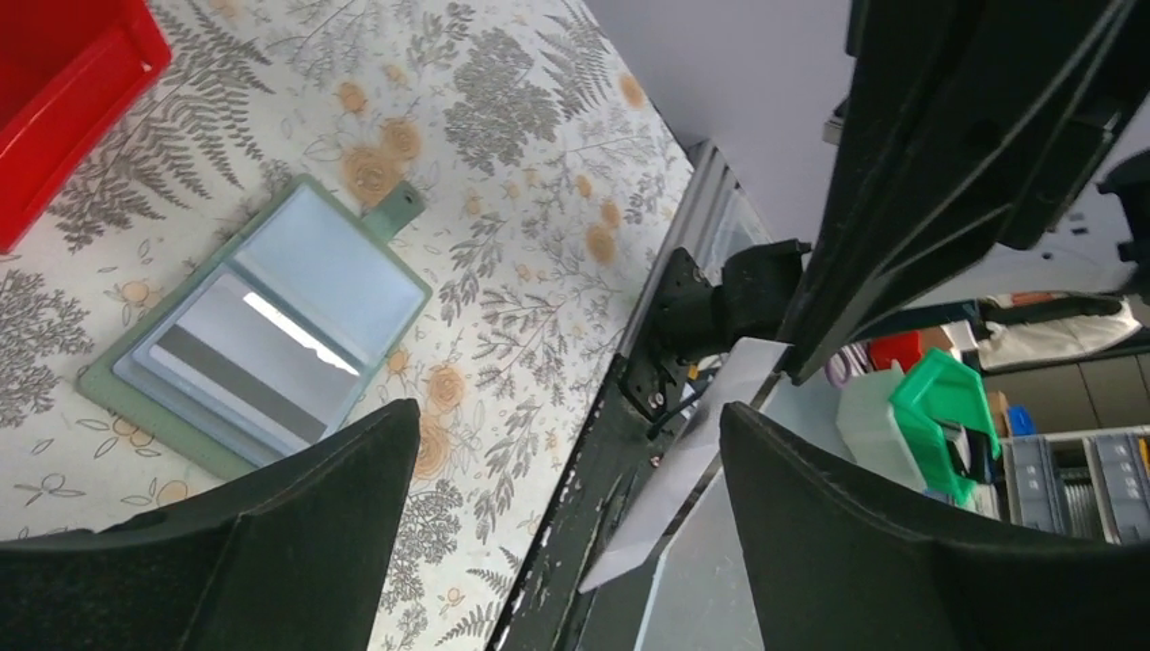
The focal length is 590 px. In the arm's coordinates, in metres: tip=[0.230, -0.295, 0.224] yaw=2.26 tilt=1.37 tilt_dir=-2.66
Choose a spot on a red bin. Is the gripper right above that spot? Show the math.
Red bin: at (86, 54)
Going straight down, the gripper lands at: (266, 489)
Offset right in the image ~ -0.121 m
Offset up in the image ~ 0.152 m
Image right, in the arm's axes = (cos(yaw), sin(yaw)) = (cos(2.26), sin(2.26)) = (-0.636, 0.772)
Image up, in the arm's axes = (-sin(yaw), cos(yaw)) = (-0.772, -0.636)
Move = offset right * image right + offset up * image up = -0.121 * (-0.636, 0.772) + 0.152 * (-0.772, -0.636) = (-0.040, -0.190) m
Target = tip + move = (0.230, -0.295) + (-0.040, -0.190) = (0.190, -0.485) m
Length of the move = sqrt((-0.040)**2 + (-0.190)**2) = 0.194 m
Lined up (within 0.02 m)? 0.194 >= 0.02, so no
